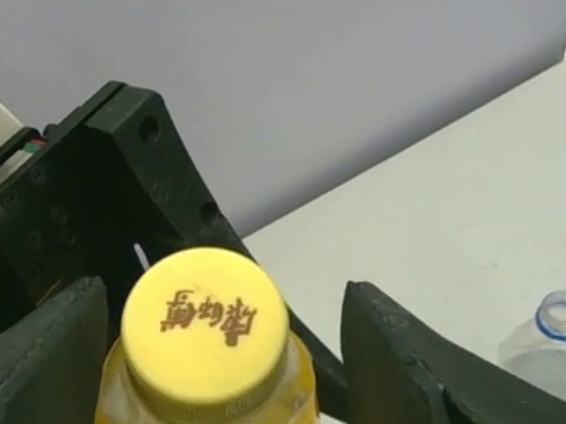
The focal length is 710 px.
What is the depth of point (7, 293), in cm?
18.7
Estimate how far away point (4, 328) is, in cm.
18.6
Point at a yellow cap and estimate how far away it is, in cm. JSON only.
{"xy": [203, 321], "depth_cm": 12.2}
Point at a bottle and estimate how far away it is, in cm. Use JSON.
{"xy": [550, 354], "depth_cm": 45.1}
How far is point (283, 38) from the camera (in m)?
0.683
